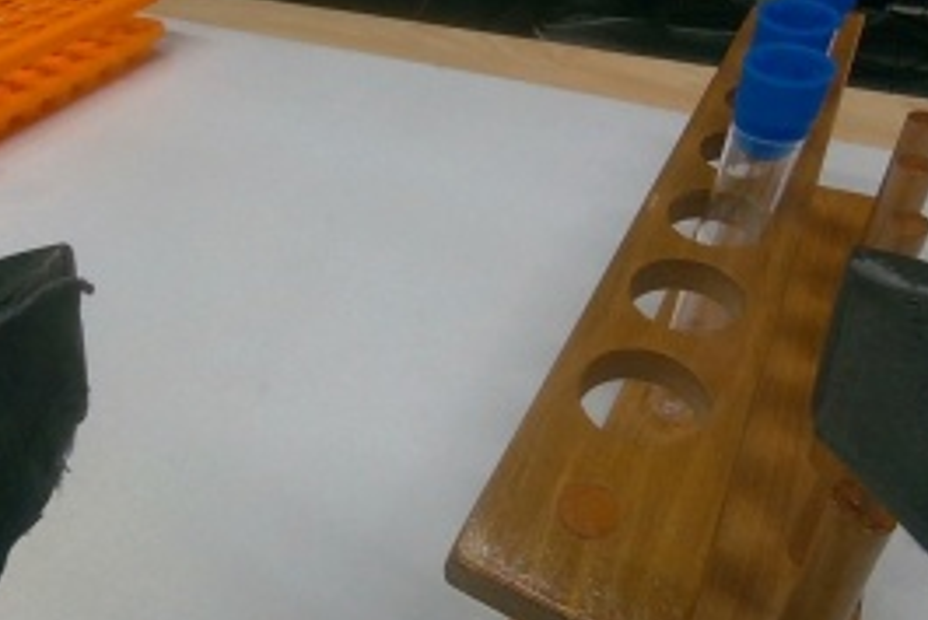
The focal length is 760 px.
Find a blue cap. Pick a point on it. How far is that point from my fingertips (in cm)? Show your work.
Where the fingertips would meet: pixel (429, 278), depth ≈ 11.2 cm
Blue cap: pixel (786, 68), depth ≈ 15.3 cm
Forward = object depth - fingertip depth = 15.3 - 11.2 = 4.1 cm
Right of the fingertips ≈ 7.5 cm
Down from the fingertips ≈ -4.0 cm
Straight-line distance = sqrt(forward^2 + right^2 + down^2) = sqrt(4.1^2 + 7.5^2 + (-4.0)^2) = 9.4 cm
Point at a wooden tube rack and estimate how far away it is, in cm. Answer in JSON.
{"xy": [674, 530], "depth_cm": 11.5}
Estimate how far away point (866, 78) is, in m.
1.614
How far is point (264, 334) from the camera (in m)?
0.286
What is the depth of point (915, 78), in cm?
159.4
